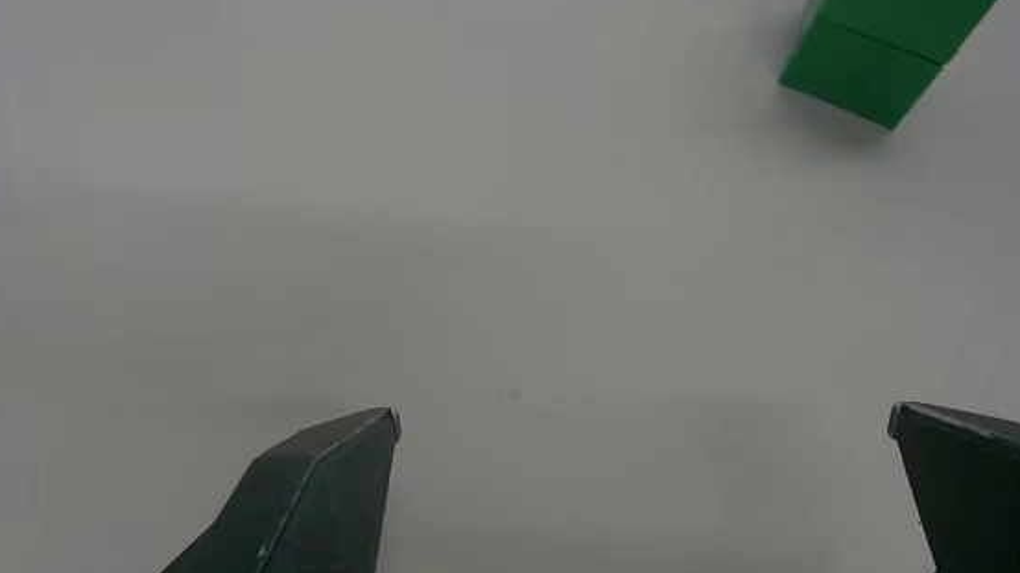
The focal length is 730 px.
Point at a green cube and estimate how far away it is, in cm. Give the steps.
Position in the image: (867, 78)
Opposite edges: (799, 48), (916, 97)
Size in the image = sqrt((916 - 799)^2 + (97 - 48)^2) = 127 px
True size ≈ 2.7 cm
Distance from the camera = focal length * true size / size in the image = 730 * 2.7 / 127 = 15.5 cm
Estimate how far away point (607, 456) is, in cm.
11.3
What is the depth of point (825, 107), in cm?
16.1
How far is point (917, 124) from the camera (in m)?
0.162
